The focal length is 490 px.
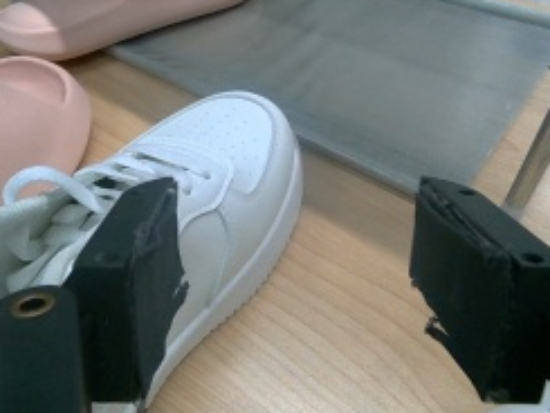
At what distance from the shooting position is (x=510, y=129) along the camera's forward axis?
1.110ft

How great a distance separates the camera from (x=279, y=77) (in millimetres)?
383

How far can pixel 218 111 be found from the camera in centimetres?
26.6

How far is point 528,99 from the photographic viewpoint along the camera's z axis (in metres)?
0.36

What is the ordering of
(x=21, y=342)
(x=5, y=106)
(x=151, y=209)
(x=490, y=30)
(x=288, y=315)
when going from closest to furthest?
(x=21, y=342), (x=151, y=209), (x=288, y=315), (x=5, y=106), (x=490, y=30)

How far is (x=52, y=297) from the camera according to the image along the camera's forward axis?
68 millimetres

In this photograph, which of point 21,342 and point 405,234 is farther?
point 405,234

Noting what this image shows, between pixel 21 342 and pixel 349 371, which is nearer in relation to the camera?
pixel 21 342

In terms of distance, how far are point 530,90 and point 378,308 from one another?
0.23 m

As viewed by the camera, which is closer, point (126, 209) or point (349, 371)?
point (126, 209)

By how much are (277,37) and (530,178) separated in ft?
0.84

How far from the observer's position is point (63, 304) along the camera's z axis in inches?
2.61

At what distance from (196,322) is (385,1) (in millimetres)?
377

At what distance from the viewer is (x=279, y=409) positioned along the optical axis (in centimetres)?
21.7

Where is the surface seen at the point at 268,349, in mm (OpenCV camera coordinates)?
(-4, 68, 236)

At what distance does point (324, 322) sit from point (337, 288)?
0.069ft

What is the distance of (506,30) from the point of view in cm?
42.1

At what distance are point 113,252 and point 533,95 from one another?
0.37 metres

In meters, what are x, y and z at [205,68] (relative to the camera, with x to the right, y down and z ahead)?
(-0.057, -0.113, 0.393)

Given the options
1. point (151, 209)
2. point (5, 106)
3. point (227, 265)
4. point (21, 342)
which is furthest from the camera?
point (5, 106)

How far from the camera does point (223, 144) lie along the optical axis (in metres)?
0.24

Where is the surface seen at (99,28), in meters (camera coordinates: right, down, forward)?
(-0.146, -0.149, 0.395)

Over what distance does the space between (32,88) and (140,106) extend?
3.00 inches
